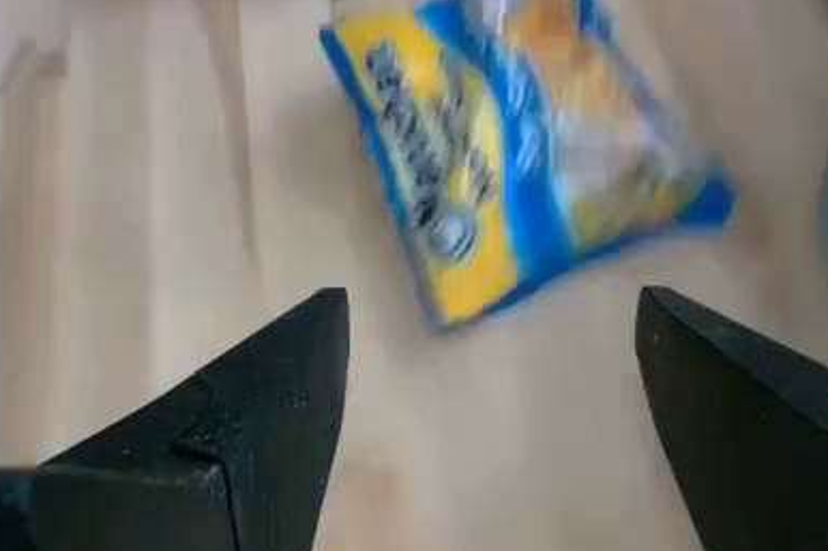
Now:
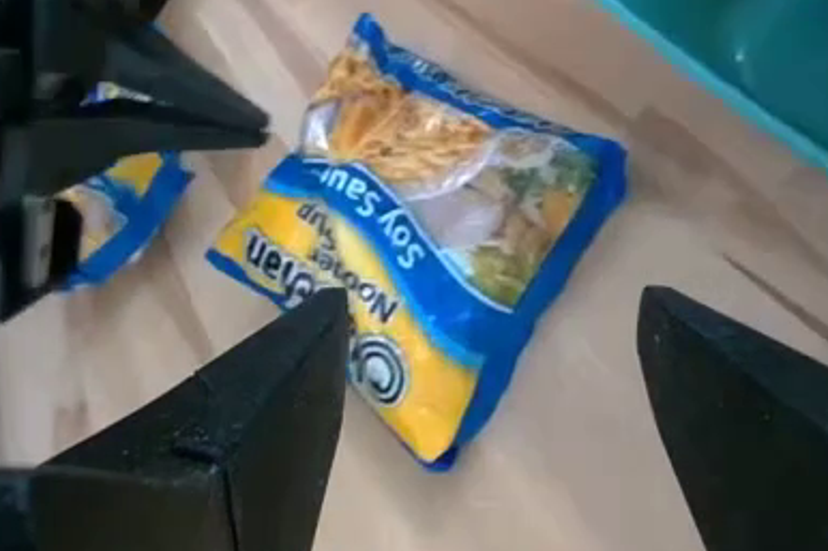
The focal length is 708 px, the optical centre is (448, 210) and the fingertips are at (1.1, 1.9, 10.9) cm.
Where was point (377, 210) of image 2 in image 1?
[524, 106]
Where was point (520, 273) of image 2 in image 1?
[605, 228]
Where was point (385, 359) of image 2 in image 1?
[461, 222]
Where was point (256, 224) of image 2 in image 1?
[392, 37]
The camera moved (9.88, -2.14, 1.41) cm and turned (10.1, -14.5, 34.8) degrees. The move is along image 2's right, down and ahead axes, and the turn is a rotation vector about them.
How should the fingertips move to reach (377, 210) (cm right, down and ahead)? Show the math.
Same point in image 1: (524, 106)
Lens distortion: small
Without the rotation = (524, 106) rotated by (-10.1, 14.5, -34.8) degrees = (661, 143)
Shift in x = 661 - 377 = 284 px
Pixels from centre = 661 - 448 = 213 px
Depth = (focal length · move right - pixels from centre · move ahead) / shift = (708 · 9.88 - 213 · 1.41) / 284 = (6995.04 - 300.33) / 284 = 6694.71 / 284 = 23.6 cm
Right of the camera = (x - centre x) · depth / focal length = (377 - 448) · 23.6 / 708 = -2.4 cm
Down from the camera = (y - centre y) · depth / focal length = (210 - 210) · 23.6 / 708 = 0.0 cm
Offset = (right, down, depth) - fingertips = (-2.4, 0.0, 23.6) - (1.1, 1.9, 10.9) = (-3.5, -1.9, 12.7) cm
Between the fingers? no
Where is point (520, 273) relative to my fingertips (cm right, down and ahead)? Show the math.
Same point in image 1: (605, 228)
Lens distortion: small
Without the rotation = (605, 228) rotated by (-10.1, 14.5, -34.8) degrees = (818, 195)
Shift in x = 818 - 520 = 298 px
Pixels from centre = 818 - 448 = 370 px
Depth = (focal length · move right - pixels from centre · move ahead) / shift = (708 · 9.88 - 370 · 1.41) / 298 = (6995.04 - 521.7) / 298 = 6473.34 / 298 = 21.7 cm
Right of the camera = (x - centre x) · depth / focal length = (520 - 448) · 21.7 / 708 = 2.2 cm
Down from the camera = (y - centre y) · depth / focal length = (273 - 210) · 21.7 / 708 = 1.9 cm
Offset = (right, down, depth) - fingertips = (2.2, 1.9, 21.7) - (1.1, 1.9, 10.9) = (1.1, 0.0, 10.8) cm
Between the fingers? no
